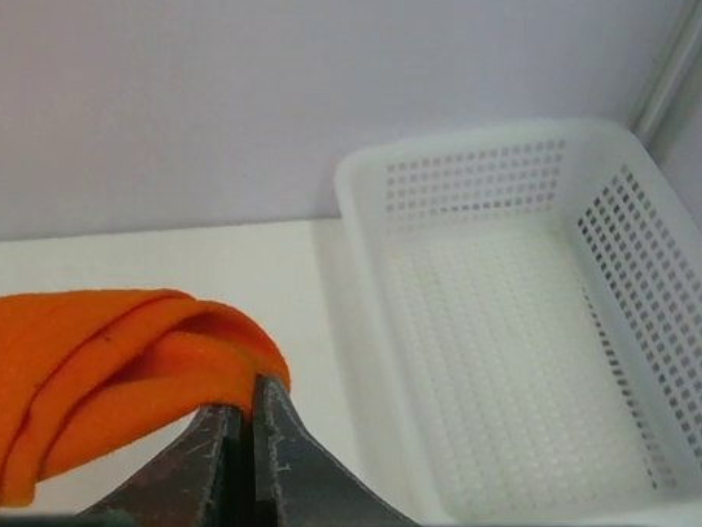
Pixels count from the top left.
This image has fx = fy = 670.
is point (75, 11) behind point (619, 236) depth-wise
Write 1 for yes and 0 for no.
0

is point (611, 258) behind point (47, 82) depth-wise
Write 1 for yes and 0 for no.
1

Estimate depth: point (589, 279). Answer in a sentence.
Point (589, 279) appears at a camera distance of 647mm.

